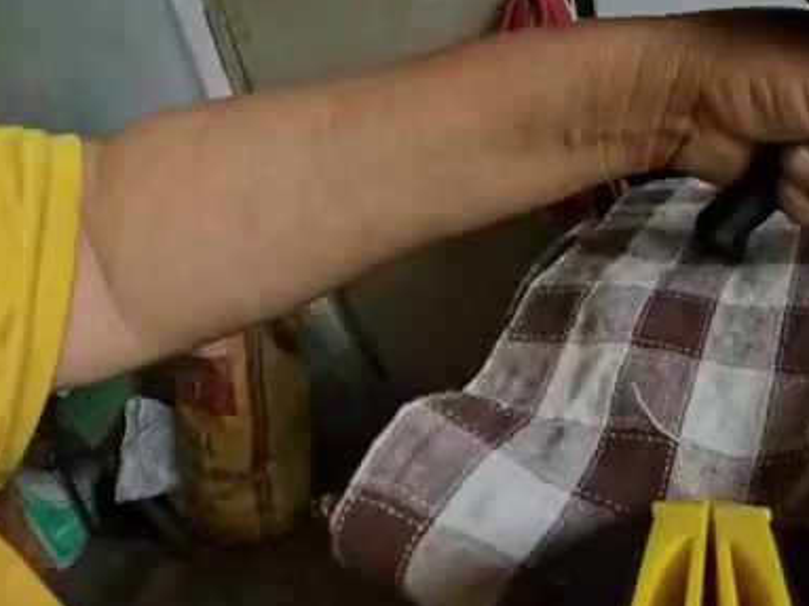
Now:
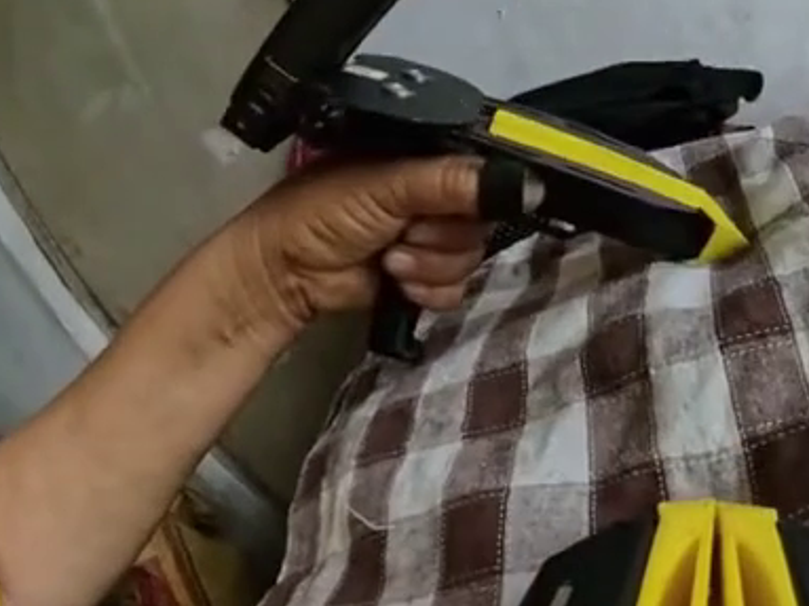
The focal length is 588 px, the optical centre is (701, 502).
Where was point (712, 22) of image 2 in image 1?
out of view
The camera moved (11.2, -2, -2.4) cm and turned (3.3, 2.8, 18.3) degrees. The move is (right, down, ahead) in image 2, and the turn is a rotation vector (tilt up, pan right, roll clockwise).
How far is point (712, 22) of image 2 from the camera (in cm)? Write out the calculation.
Same point in image 1: out of view, so can't triangulate
Depth: about 93.1 cm
